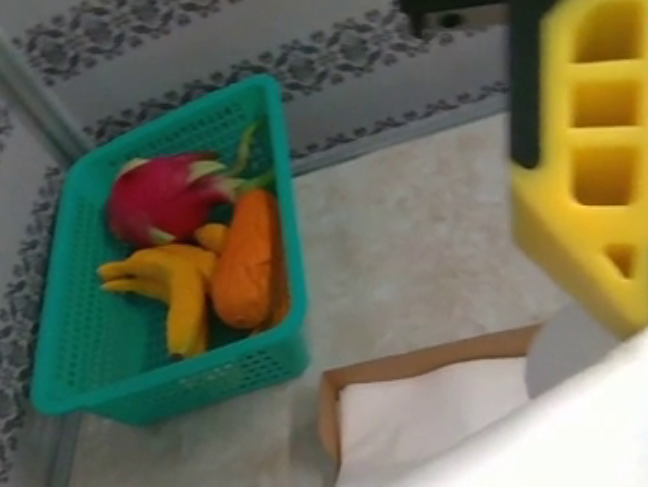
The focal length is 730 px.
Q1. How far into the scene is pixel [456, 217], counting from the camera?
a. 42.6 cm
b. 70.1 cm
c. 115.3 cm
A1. b

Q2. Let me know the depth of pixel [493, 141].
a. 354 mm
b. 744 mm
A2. b

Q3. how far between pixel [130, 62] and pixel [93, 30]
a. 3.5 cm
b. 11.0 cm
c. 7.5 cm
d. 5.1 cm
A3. d

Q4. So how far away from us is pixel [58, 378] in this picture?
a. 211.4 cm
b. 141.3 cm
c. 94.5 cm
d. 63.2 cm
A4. d

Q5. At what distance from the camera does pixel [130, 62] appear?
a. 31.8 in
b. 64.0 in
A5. a

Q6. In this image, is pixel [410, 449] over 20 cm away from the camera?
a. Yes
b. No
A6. a

